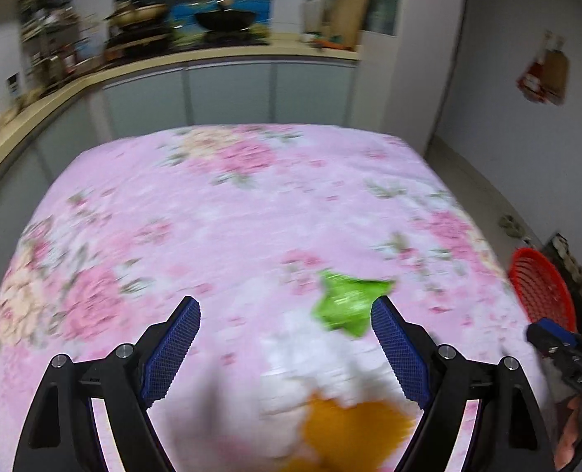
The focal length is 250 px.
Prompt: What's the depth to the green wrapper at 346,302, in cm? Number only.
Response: 18.5

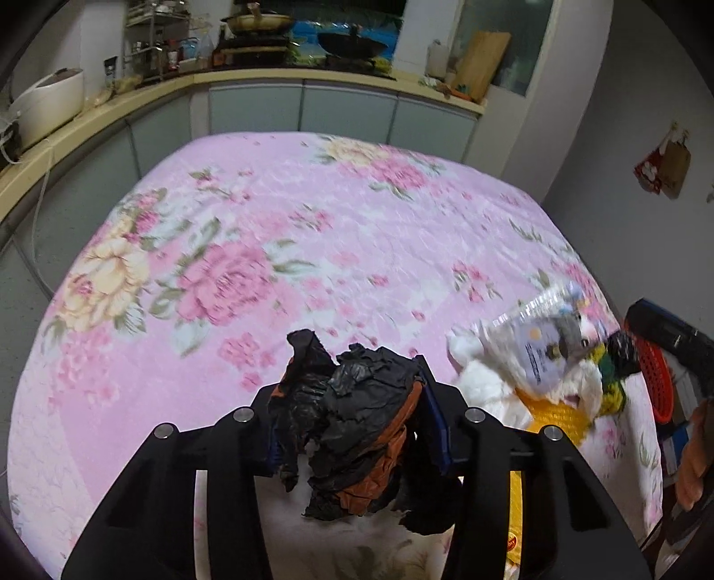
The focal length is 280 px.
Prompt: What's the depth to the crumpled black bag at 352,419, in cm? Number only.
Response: 7.4

